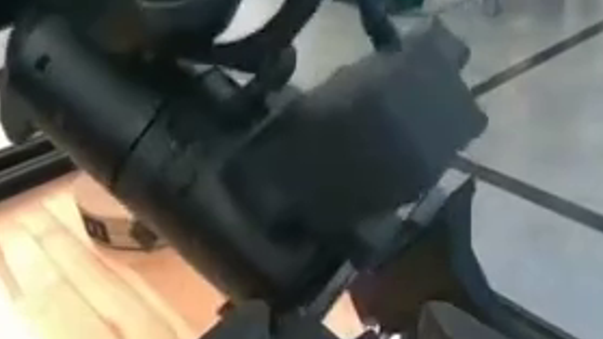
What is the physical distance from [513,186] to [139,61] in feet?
6.51

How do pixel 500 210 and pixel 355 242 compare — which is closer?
pixel 355 242

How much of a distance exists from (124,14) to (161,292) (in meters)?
0.37

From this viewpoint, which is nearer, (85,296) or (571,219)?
(85,296)

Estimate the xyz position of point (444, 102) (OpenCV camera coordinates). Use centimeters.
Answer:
(4.0, -1.8, 20.0)

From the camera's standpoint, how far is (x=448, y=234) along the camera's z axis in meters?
0.24

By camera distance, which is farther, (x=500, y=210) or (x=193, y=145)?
(x=500, y=210)

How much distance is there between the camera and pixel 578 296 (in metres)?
1.66

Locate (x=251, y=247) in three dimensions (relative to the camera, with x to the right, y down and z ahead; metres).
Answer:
(-0.015, 0.024, 0.210)

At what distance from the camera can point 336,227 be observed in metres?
0.21

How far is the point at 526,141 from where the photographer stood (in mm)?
2306

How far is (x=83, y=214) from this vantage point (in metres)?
0.60

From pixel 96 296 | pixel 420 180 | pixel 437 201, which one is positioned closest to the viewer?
pixel 420 180

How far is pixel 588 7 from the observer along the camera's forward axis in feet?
10.70

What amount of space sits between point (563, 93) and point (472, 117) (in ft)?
8.31

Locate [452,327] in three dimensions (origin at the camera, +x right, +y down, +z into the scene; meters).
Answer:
(0.020, 0.021, 0.093)

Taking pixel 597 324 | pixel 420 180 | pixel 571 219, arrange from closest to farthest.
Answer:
pixel 420 180
pixel 597 324
pixel 571 219

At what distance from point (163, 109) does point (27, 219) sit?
0.48 metres

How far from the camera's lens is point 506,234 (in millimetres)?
1884

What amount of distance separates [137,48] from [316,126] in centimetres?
6.1

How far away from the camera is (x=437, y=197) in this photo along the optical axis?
242 millimetres

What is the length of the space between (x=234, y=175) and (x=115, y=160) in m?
0.04

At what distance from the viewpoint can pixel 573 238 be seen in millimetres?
1851
